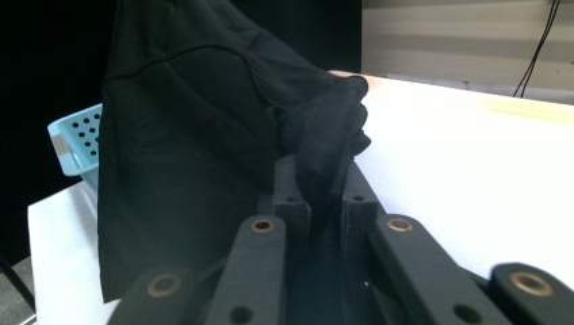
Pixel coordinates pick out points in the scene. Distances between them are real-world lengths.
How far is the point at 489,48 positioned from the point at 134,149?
1.502 meters

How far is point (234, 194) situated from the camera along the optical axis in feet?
0.585

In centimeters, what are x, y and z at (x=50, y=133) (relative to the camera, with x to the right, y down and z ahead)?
(-29.9, -3.6, 37.0)

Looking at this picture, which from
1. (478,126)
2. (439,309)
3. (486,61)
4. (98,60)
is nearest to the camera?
(439,309)

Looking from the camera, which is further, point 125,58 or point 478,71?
point 478,71

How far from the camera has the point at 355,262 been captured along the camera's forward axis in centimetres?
8.1

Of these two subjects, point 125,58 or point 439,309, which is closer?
point 439,309

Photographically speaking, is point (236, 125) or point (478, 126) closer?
point (236, 125)

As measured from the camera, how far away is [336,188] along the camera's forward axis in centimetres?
9.0

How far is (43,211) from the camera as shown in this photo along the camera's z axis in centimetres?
37.7

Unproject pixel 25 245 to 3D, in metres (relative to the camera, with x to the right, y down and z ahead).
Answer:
(-1.002, 0.321, 1.121)

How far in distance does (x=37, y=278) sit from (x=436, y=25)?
159.3 centimetres

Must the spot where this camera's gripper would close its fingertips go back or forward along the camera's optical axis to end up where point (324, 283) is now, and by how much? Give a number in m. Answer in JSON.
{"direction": "back", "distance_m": 0.027}

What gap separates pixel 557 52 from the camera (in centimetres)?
110.1

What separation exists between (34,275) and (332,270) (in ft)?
1.122

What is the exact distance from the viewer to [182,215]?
0.176 meters

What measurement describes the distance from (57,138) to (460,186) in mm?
447

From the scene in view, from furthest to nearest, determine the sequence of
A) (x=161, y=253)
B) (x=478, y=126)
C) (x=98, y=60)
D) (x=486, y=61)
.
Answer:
(x=486, y=61) → (x=98, y=60) → (x=478, y=126) → (x=161, y=253)

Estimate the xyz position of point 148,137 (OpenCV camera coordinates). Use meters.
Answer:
(-0.090, -0.016, 0.190)

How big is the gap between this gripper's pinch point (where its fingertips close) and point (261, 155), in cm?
6.9

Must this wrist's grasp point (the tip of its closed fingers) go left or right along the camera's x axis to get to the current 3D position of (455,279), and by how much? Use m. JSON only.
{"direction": "right", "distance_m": 0.021}

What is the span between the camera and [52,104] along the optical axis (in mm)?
969

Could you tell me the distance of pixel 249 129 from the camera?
18.1cm

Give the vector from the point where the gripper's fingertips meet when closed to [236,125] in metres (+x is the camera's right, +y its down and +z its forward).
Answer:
(-0.040, -0.030, 0.071)

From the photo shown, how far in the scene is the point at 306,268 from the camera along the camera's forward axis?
8.5 cm

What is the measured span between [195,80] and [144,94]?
0.039m

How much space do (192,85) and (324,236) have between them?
146mm
